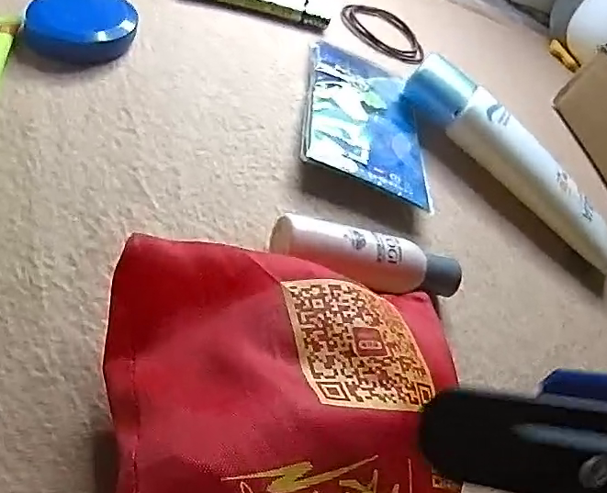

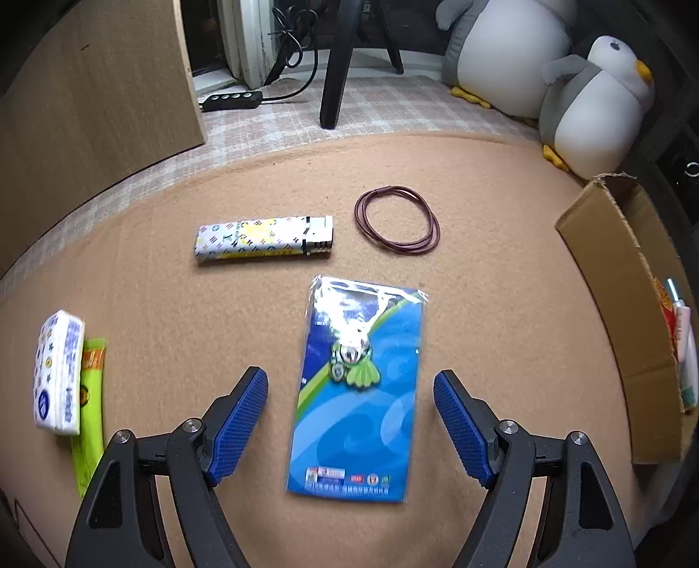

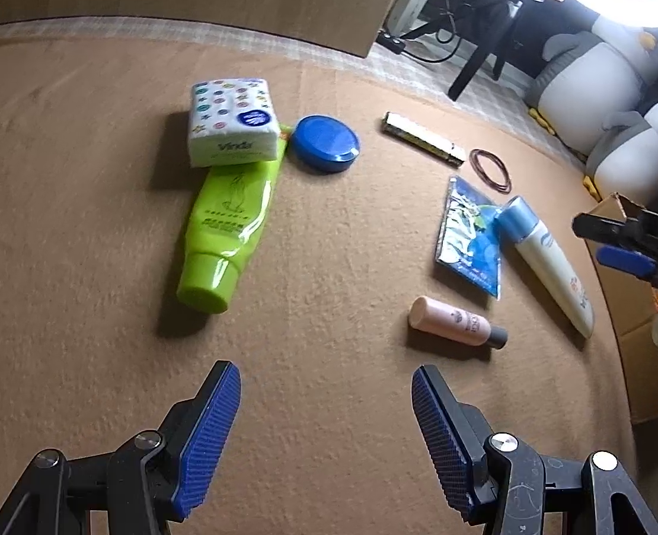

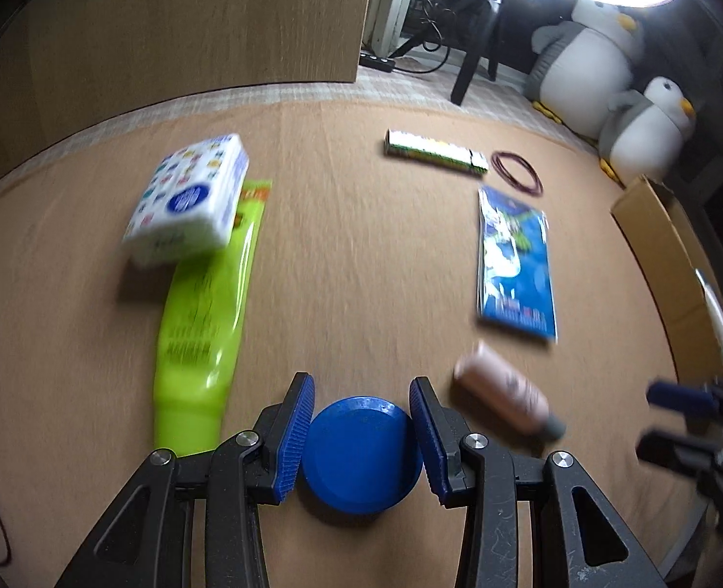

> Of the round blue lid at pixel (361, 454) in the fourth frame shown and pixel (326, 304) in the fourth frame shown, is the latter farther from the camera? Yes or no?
yes
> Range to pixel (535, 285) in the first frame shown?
approximately 25.7 cm
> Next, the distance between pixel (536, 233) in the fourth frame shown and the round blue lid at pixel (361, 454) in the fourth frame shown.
approximately 18.8 cm
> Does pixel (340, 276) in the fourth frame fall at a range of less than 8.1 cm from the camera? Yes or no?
no
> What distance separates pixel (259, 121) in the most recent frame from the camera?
approximately 20.5 cm
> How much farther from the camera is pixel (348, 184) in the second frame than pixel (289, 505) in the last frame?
7.1 cm
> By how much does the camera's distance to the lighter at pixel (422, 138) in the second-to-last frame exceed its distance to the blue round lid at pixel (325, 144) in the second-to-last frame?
approximately 5.2 cm
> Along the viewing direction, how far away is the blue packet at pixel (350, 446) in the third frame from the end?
approximately 11.0 cm
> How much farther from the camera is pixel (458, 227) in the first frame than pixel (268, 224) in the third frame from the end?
10.9 cm
